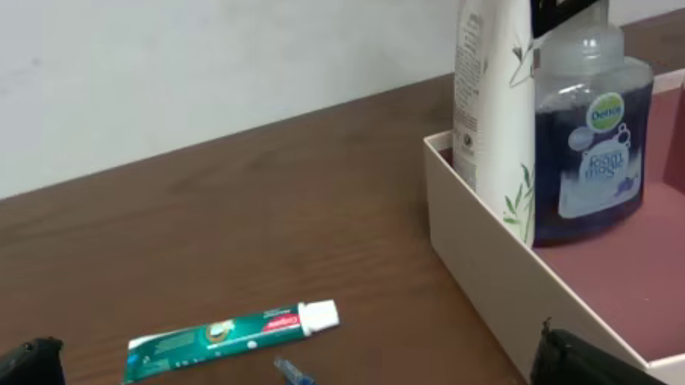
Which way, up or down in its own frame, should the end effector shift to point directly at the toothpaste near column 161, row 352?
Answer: down
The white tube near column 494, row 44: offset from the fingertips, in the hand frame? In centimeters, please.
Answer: 10 cm to the right, 3 cm up, 17 cm forward
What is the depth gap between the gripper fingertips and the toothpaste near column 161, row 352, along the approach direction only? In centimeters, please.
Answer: ~17 cm
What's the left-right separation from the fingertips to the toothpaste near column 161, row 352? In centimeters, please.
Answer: 8 cm to the left
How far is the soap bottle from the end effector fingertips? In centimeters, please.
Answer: ~26 cm
